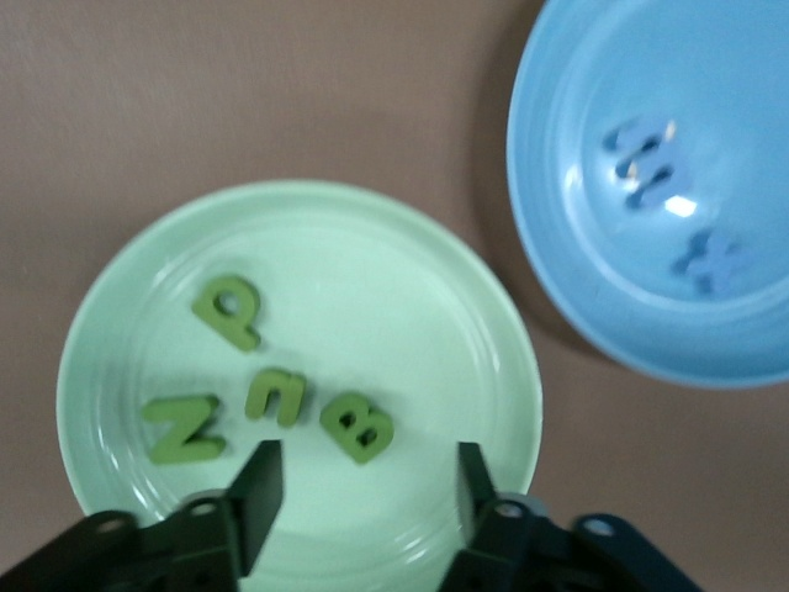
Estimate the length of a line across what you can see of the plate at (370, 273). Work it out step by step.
Real span ≈ 19.3 cm
Edge pixels: (58, 386), (540, 386)
Span in the image = 540 − 58 = 482 px
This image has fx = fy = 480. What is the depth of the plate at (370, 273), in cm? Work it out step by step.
Distance from the camera = focal length × real span ÷ span in the image = 480 × 19.3 ÷ 482 = 19.2 cm
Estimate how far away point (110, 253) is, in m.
0.209
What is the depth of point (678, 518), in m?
0.240
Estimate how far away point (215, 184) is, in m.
0.206
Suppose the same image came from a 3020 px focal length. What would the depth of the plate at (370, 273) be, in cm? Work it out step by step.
Distance from the camera = focal length × real span ÷ span in the image = 3020 × 19.3 ÷ 482 = 120.9 cm
